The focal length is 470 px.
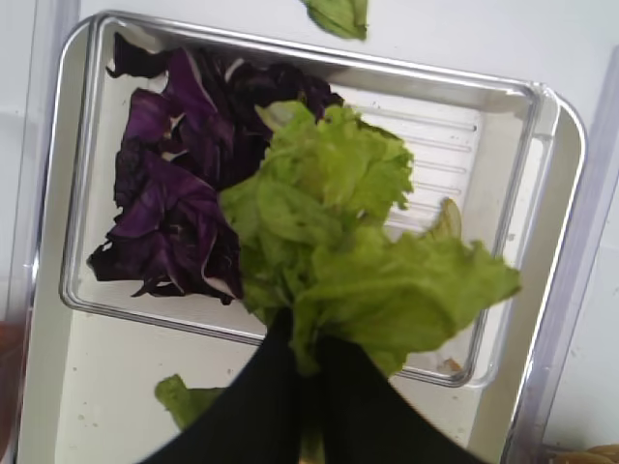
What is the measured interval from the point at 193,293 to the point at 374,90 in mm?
140

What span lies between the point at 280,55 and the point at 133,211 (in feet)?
0.345

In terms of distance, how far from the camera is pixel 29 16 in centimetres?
24.9

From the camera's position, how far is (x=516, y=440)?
0.262 m

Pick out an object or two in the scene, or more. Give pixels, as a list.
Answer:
- loose lettuce scrap (189, 400)

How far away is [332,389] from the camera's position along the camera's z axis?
8.1 cm

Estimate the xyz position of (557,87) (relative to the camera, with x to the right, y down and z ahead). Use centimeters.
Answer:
(12.4, -6.6, 24.2)

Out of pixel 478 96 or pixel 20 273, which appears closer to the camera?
pixel 478 96

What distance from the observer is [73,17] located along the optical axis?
24.8 cm

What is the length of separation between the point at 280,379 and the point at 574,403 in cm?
24.4

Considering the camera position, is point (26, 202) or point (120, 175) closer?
point (120, 175)

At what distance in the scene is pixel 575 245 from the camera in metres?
0.251

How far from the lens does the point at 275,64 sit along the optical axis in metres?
0.224

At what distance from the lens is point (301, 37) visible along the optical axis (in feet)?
0.801

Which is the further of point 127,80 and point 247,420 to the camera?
point 127,80

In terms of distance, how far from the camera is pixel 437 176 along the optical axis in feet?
0.818

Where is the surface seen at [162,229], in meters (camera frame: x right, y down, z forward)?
(-0.076, 0.006, 0.240)

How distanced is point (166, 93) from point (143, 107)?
0.014 meters
